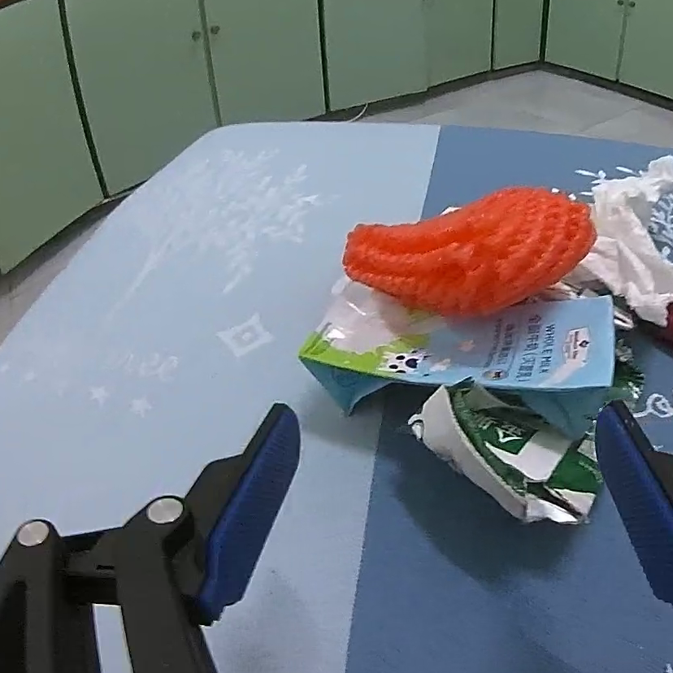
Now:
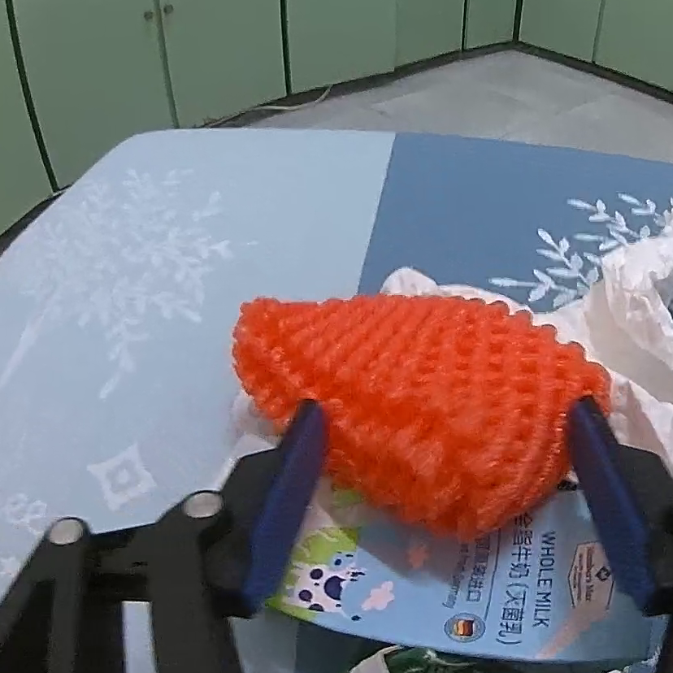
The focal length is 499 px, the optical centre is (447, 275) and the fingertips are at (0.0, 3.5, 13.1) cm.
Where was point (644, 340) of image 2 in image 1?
[619, 233]
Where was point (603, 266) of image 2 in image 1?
[594, 193]
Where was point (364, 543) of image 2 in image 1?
[431, 343]
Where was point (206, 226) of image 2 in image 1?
[296, 186]
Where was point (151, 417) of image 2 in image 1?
[267, 299]
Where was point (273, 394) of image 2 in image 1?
[374, 274]
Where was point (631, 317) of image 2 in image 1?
[611, 219]
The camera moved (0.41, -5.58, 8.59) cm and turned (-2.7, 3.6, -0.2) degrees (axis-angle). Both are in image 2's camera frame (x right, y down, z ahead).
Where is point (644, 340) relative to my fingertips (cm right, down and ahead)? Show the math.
Match in image 1: (619, 233)
Lens distortion: small
Corrected for the turn = (619, 233) rotated by (2.7, -3.6, 0.2) degrees = (586, 211)
Shift in y = 211 - 340 = -129 px
Pixels from centre = 211 - 275 = -64 px
Depth = (focal length * move down - pixels from centre * move ahead) / shift = (499 * (-5.58) - (-64) * 8.59) / (-129) = (-2784.42 - (-549.76)) / (-129) = -2234.66 / (-129) = 17.3 cm
Right of the camera: about 7.3 cm
Down from the camera: about 2.4 cm
Offset = (right, down, depth) - fingertips = (7.3, 2.4, 17.3) - (0.0, 3.5, 13.1) = (7.3, -1.1, 4.2) cm
Between the fingers? no
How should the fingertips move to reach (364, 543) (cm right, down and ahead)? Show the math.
Match in image 1: (431, 343)
Lens distortion: too large to triangulate
Depth by eye: about 11.4 cm
Right of the camera: about -2.1 cm
Down from the camera: about 6.9 cm
Offset = (right, down, depth) - fingertips = (-2.1, 6.9, 11.4) - (0.0, 3.5, 13.1) = (-2.1, 3.4, -1.7) cm
Between the fingers? no
